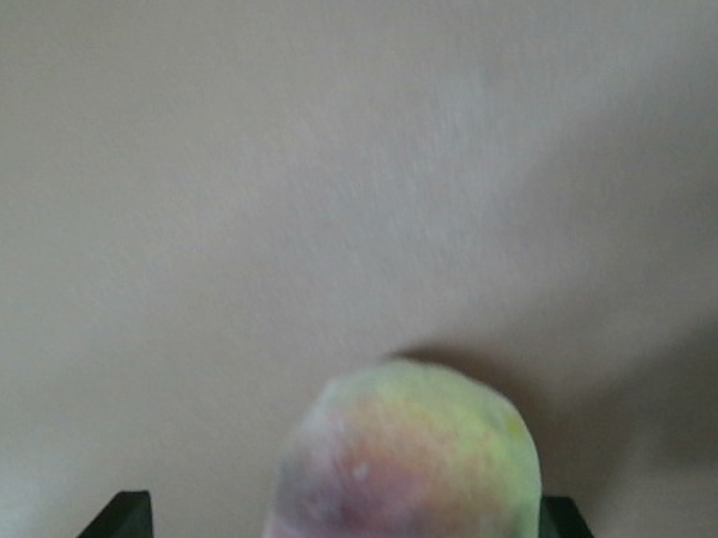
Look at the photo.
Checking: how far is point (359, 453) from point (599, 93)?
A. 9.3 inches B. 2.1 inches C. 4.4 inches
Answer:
C
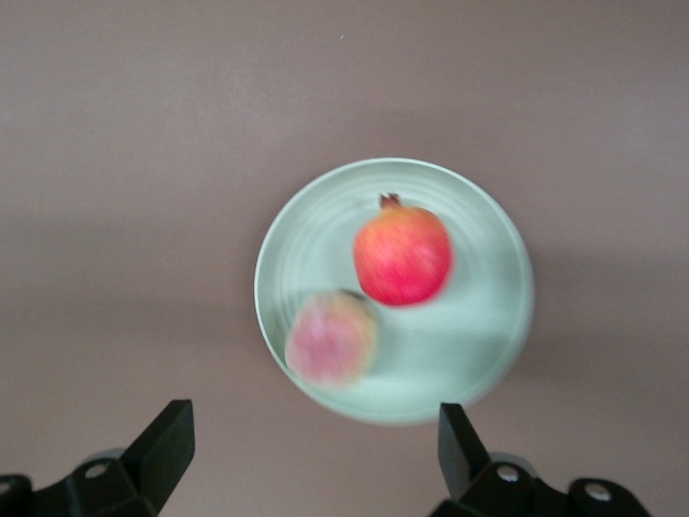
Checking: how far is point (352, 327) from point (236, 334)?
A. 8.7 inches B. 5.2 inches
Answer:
B
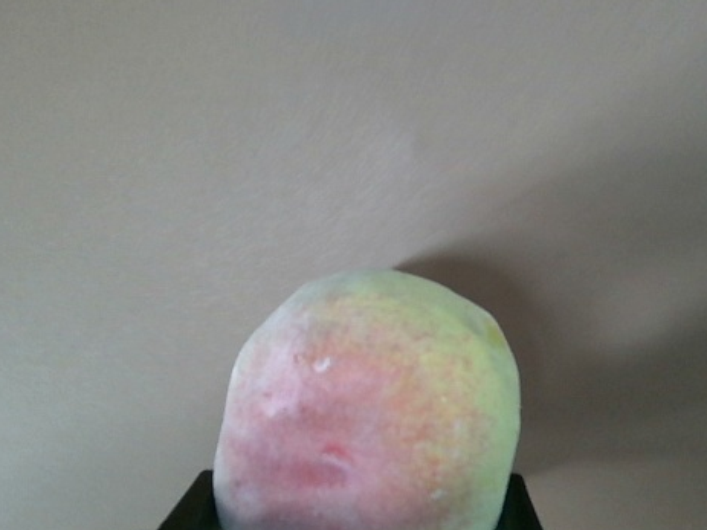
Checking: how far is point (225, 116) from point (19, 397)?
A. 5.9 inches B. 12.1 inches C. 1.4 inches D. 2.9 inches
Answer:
A
